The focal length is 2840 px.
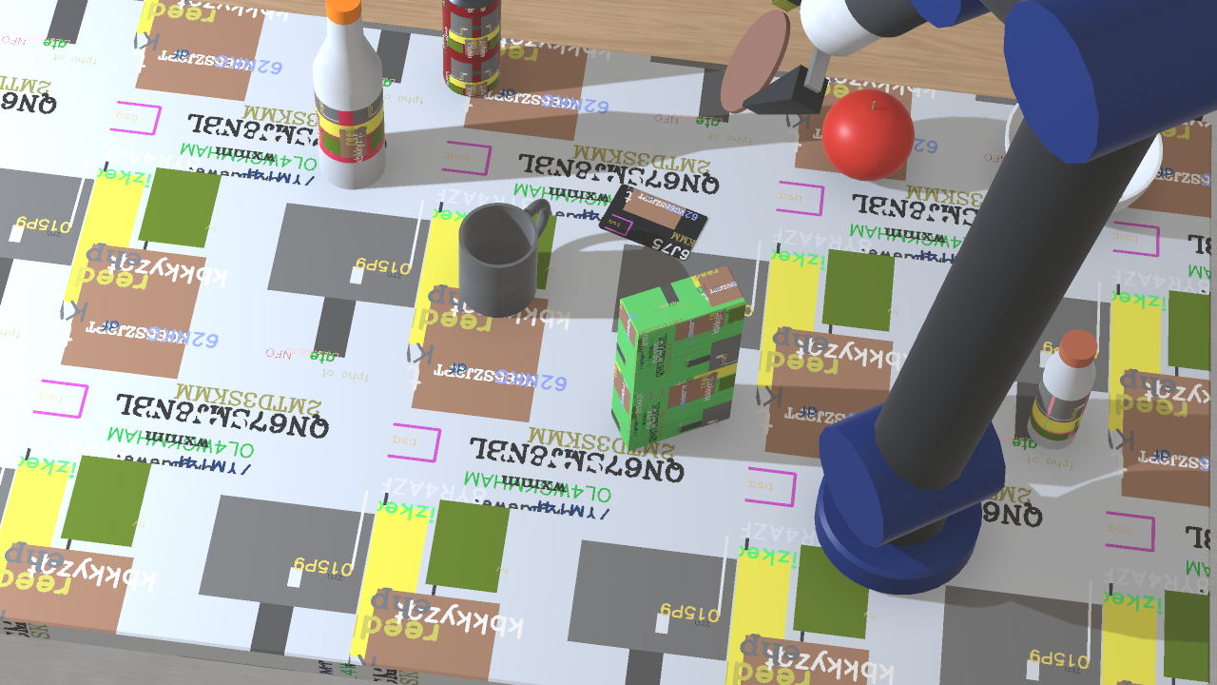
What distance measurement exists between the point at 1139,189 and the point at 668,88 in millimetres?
444

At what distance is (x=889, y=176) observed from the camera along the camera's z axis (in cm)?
259.3

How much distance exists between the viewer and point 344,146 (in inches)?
98.72

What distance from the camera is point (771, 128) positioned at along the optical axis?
8.588 ft

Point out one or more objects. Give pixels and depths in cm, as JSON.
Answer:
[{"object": "card", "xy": [653, 222], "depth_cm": 255.3}, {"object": "mug", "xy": [500, 257], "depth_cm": 252.2}]

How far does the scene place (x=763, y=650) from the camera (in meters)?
2.32

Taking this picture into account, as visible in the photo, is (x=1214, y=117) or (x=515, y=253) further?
(x=1214, y=117)

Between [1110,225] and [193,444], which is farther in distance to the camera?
[1110,225]

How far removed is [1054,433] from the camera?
2.42 m

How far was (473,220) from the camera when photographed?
2.46m

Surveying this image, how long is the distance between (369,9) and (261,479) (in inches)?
29.10

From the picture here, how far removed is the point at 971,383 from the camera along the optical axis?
6.800 ft

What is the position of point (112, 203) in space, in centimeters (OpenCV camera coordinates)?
(-44.4, -12.5, 254.2)

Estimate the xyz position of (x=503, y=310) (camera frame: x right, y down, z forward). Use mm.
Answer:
(-92, -28, 2483)

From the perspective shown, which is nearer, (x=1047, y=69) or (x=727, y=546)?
(x=1047, y=69)

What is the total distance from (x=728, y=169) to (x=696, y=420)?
28.1cm

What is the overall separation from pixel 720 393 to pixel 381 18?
767mm

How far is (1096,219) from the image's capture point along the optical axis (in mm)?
1845
